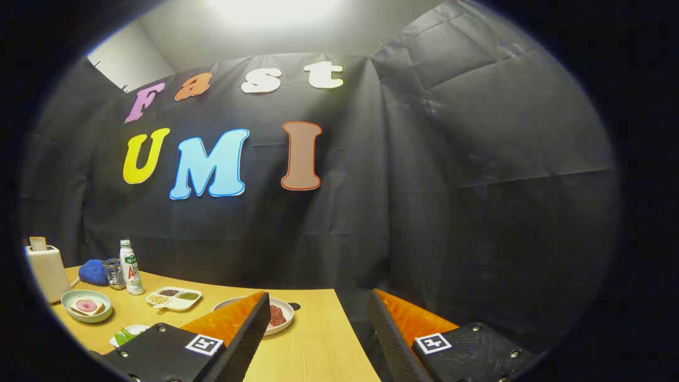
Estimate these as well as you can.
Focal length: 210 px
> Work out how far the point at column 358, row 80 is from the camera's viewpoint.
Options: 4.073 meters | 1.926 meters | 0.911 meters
0.911 meters
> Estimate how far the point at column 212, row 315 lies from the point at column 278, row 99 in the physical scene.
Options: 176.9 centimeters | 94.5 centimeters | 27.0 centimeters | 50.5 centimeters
94.5 centimeters
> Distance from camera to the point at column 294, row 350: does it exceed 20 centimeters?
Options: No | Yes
Yes
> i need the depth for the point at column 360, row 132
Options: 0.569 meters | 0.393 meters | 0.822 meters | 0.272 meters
0.822 meters
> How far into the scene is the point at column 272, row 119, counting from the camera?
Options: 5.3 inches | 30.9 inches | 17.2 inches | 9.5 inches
30.9 inches
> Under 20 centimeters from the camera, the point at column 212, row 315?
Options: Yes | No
Yes
